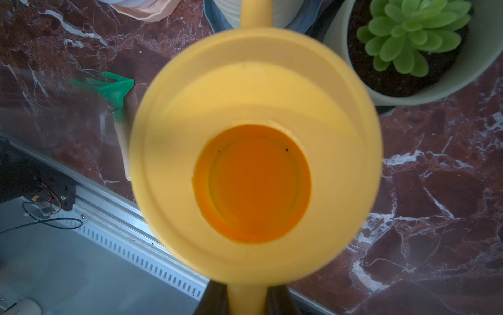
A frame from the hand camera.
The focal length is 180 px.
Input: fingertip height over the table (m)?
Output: 0.178m
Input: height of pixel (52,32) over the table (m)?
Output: 0.000m
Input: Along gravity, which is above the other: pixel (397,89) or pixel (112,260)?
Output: Pixel (397,89)
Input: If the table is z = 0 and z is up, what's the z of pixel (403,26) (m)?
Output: 0.096m
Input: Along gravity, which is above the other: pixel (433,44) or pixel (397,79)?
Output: Pixel (433,44)
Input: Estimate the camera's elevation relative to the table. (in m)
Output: 0.254m
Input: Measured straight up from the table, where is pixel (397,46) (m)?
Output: 0.087m
